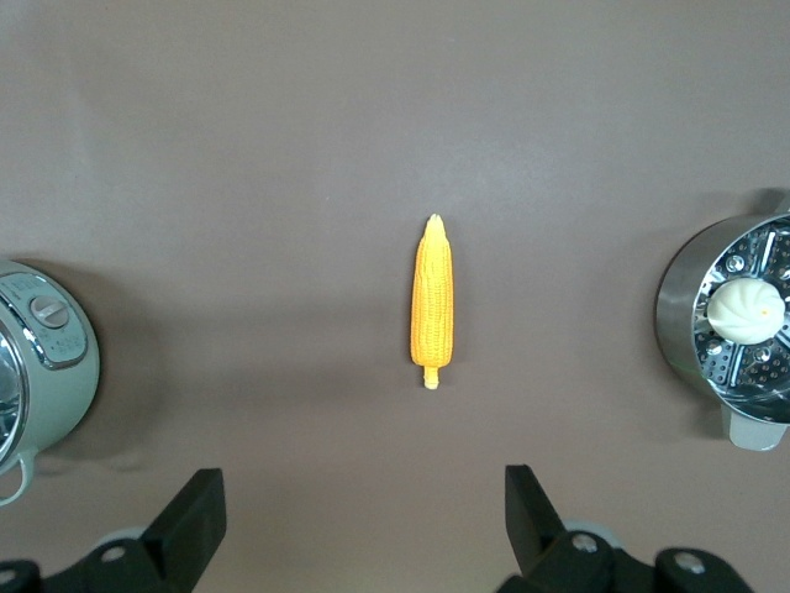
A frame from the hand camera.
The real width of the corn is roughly 4.7 cm.
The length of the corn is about 21.0 cm.
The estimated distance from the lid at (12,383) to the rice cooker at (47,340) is 5.1 cm.
